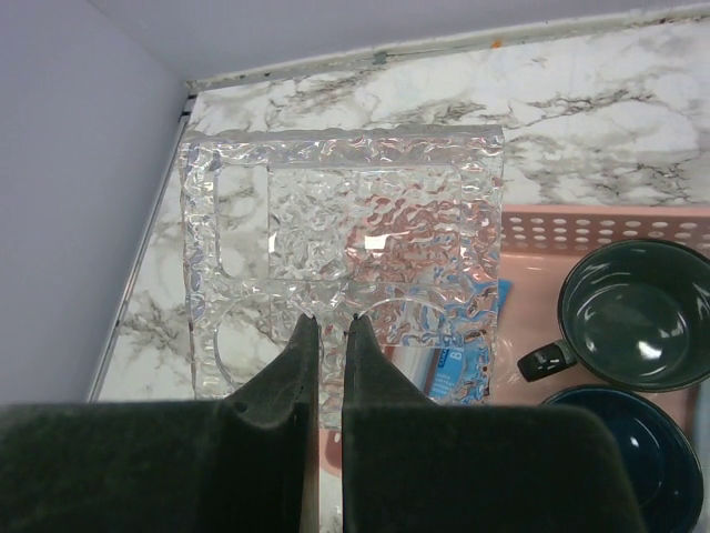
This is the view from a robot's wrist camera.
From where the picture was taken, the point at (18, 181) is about 51.8 cm away.
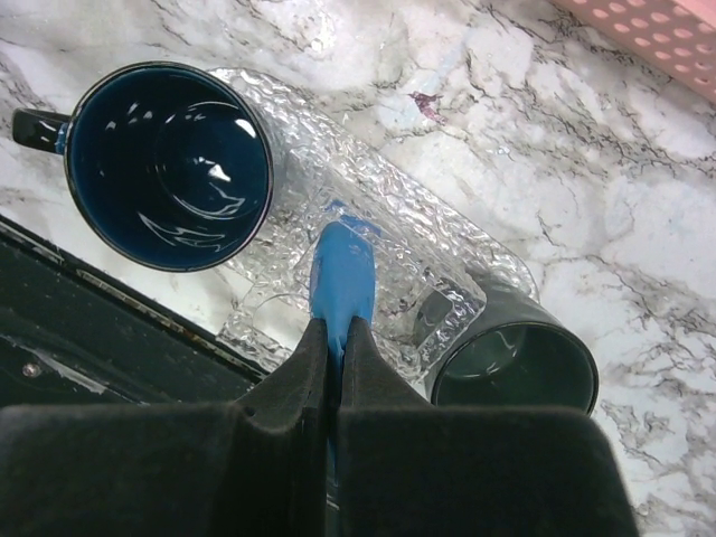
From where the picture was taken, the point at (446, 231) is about 29.5 cm away.
